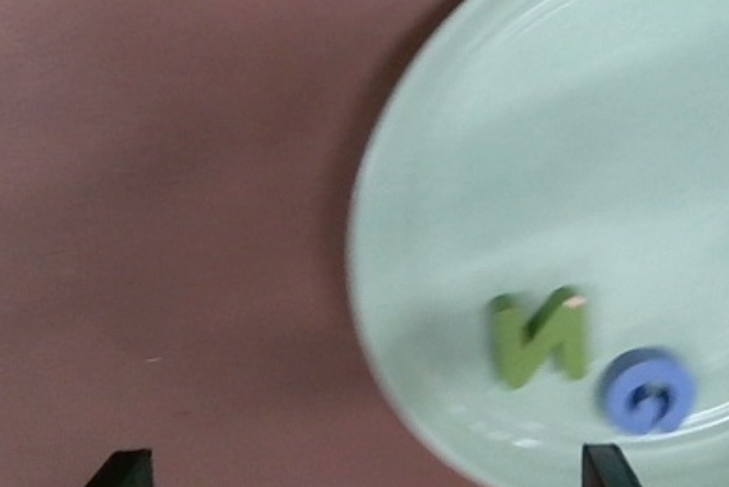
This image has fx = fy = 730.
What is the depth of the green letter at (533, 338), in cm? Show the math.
Actual size ≈ 3.2 cm
Opposite edges: (490, 345), (587, 331)
Size in the image = √((587 − 490)² + (345 − 331)²) = 98 px
Depth = focal length × actual size ÷ size in the image = 730 × 3.2 ÷ 98 = 23.8 cm
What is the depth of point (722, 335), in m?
0.251
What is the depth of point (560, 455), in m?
0.253
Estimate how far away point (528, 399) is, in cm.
25.2
